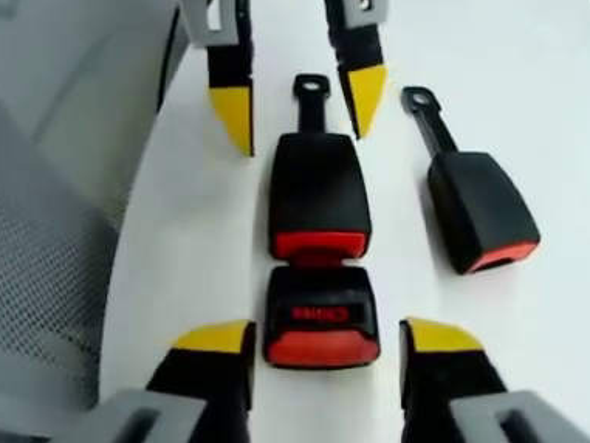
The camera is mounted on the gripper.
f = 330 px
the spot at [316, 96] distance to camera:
0.226 meters.
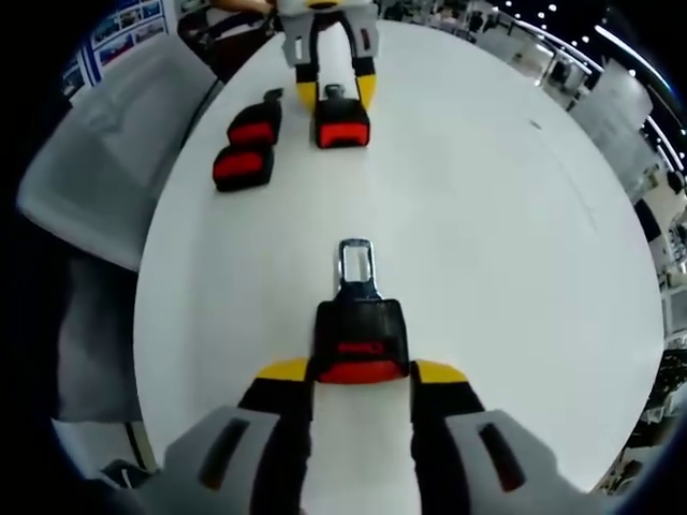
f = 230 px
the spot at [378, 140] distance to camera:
0.207 meters.
